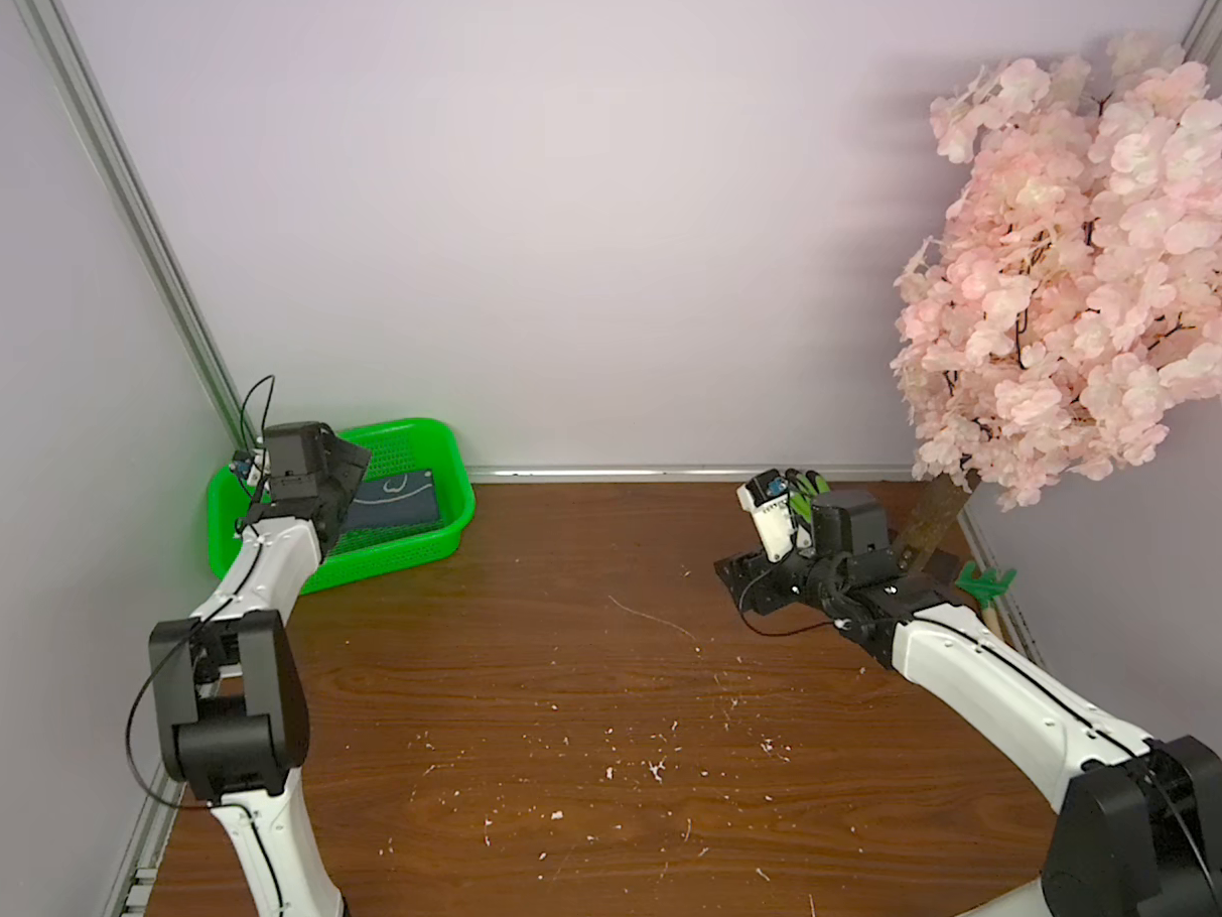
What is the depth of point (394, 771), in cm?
92.1
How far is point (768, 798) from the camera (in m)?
0.88
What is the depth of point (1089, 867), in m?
0.44
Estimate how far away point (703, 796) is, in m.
0.89
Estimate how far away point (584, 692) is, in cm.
98.6
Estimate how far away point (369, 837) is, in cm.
86.4
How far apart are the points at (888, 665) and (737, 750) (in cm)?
34.8
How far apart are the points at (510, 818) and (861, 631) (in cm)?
47.9
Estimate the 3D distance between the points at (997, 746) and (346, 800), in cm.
70.9
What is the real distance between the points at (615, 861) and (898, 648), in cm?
42.7
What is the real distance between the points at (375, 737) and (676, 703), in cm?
39.7
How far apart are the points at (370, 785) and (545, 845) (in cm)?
23.4
